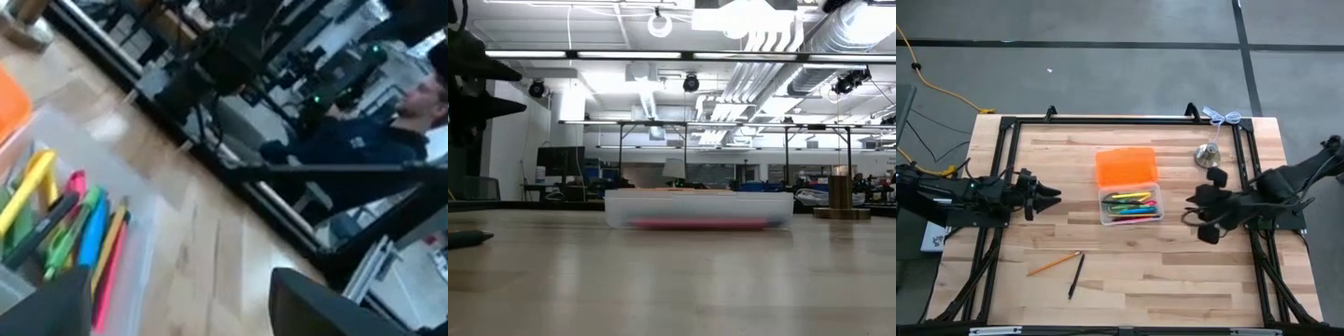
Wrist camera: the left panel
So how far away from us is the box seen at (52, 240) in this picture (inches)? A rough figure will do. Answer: It's roughly 12 inches from the lens.
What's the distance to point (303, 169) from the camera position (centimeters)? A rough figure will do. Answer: 77 centimeters or so.
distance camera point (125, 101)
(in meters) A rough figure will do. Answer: I'd estimate 0.70 meters.
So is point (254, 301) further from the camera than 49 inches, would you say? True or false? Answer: False.
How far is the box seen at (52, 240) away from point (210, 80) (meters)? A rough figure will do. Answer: The distance is about 0.46 meters.
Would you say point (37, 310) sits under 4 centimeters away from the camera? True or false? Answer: False.
